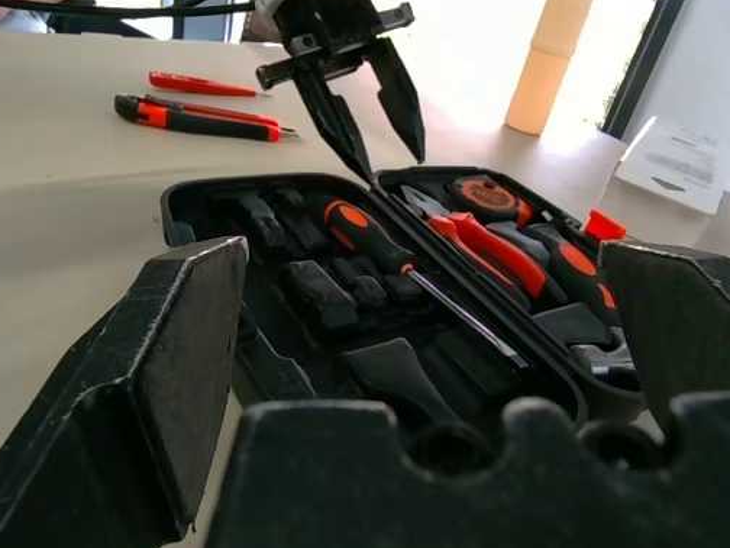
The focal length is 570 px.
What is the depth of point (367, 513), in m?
0.041
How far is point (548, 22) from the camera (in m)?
0.663
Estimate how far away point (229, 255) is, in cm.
9.5
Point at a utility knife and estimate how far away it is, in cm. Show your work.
Pixel: (191, 118)
Edges: (115, 106), (286, 135)
Size in the image = sqrt((286 - 115)**2 + (135 - 106)**2) = 173 px
Real size ~ 13.9 cm
Depth = focal length * real size / size in the image = 570 * 13.9 / 173 = 45.8 cm
